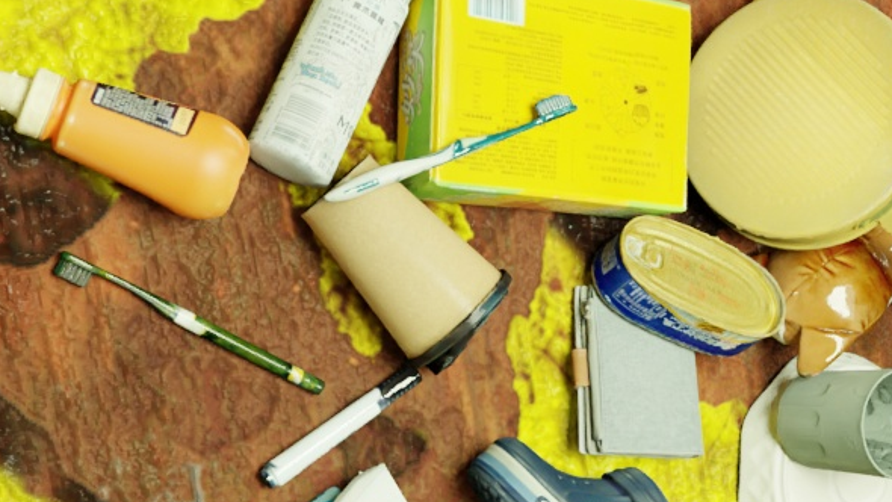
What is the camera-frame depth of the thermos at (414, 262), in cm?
92.9
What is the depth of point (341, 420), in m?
0.926
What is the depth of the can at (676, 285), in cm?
104.5
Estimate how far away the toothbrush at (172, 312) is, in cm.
88.5
